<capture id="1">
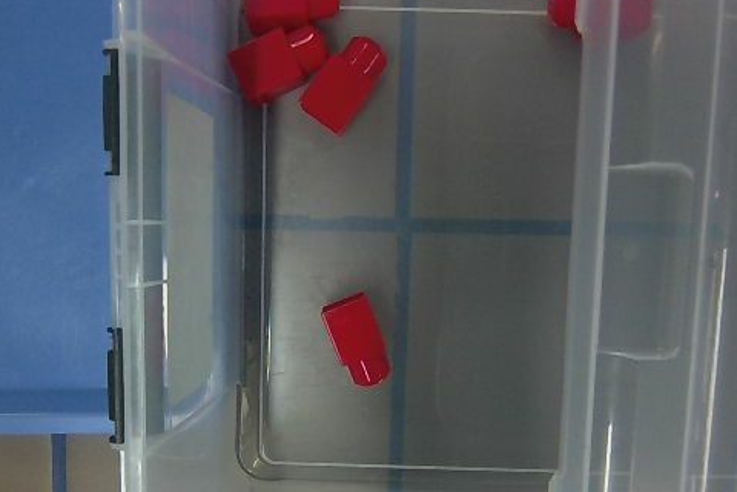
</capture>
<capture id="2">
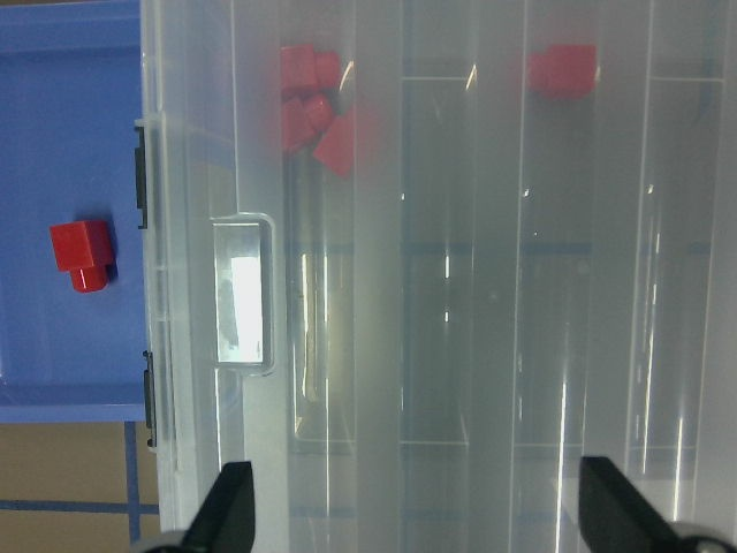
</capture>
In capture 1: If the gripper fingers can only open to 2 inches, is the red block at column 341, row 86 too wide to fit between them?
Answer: nope
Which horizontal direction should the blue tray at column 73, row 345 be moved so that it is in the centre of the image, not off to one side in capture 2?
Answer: right
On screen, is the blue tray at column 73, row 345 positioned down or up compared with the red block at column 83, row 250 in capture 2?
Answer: down
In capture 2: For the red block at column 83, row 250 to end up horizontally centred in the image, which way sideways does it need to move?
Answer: right
